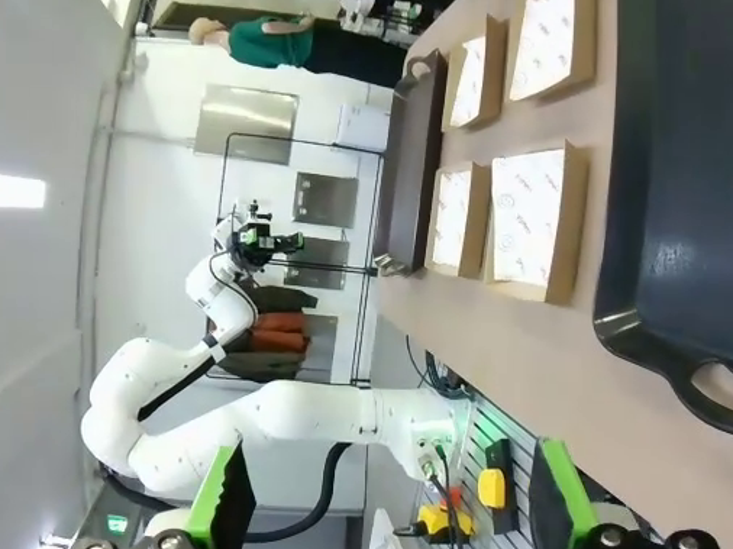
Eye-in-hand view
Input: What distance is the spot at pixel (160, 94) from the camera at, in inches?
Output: Approx. 163.4 inches
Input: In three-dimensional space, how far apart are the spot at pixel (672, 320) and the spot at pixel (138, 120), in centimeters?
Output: Approx. 459.7 centimeters
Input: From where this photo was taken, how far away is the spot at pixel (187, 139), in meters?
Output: Approx. 4.204 meters
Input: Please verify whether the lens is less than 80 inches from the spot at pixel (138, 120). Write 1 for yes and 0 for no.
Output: 0
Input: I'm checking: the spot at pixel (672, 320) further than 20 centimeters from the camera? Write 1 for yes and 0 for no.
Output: 1
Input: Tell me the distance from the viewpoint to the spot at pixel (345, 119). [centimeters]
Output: Approx. 440.9 centimeters
